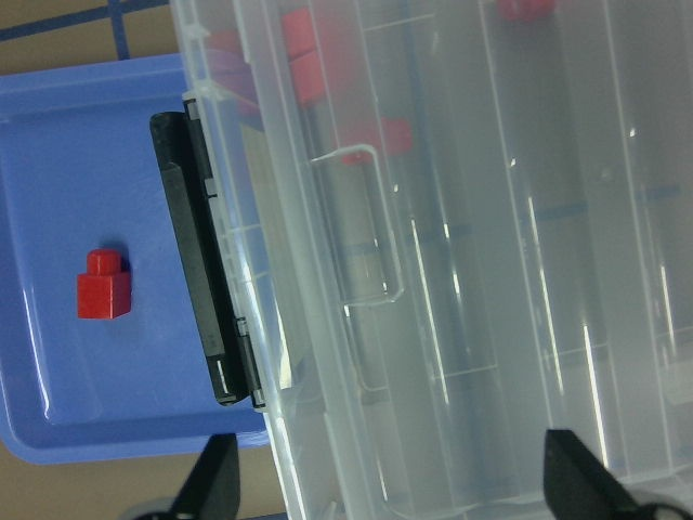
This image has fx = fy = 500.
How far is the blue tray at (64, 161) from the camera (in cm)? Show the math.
Physical span ≈ 33.7 cm
Edge pixels: (100, 64), (135, 456)
Span in pixels = √((135 - 100)² + (456 - 64)²) = 394 px
Distance = focal length · physical span / span in pixels = 500 · 33.7 / 394 = 42.8 cm
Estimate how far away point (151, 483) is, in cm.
47.1
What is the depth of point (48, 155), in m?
0.436
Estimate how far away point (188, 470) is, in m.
0.468
